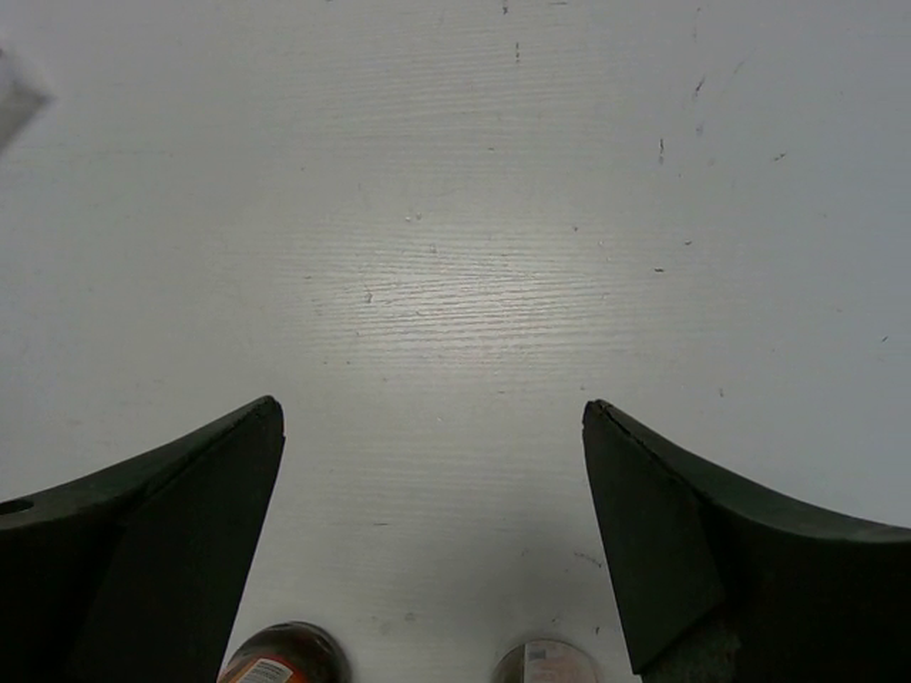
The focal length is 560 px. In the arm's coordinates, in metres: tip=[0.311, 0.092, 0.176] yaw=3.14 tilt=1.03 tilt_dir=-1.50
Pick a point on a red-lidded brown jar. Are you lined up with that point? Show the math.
Red-lidded brown jar: at (289, 653)
Where the gripper would land if it went straight down: (483, 421)
Offset right in the image ~ -0.094 m
Offset up in the image ~ -0.116 m
Image right, in the arm's axes = (cos(yaw), sin(yaw)) = (cos(3.14), sin(3.14)) = (-1.000, 0.002)
Image up, in the arm's axes = (-sin(yaw), cos(yaw)) = (-0.002, -1.000)
Move = offset right * image right + offset up * image up = -0.094 * (-1.000, 0.002) + (-0.116) * (-0.002, -1.000) = (0.094, 0.116) m
Goal = tip + move = (0.311, 0.092) + (0.094, 0.116) = (0.405, 0.208) m
Distance to move = sqrt(0.094**2 + 0.116**2) = 0.149 m
Lined up (within 0.02 m)? 0.149 >= 0.02, so no
